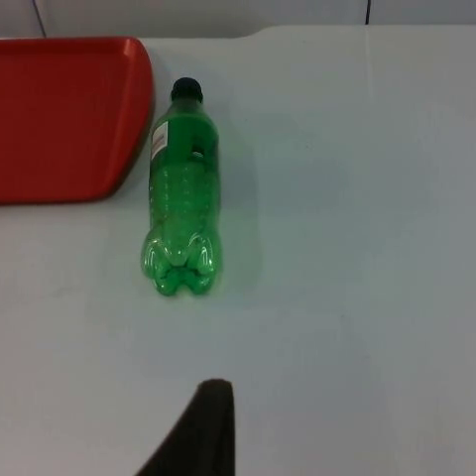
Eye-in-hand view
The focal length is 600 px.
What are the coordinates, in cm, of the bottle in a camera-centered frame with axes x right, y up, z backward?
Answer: (-5.6, 0.5, -45.0)
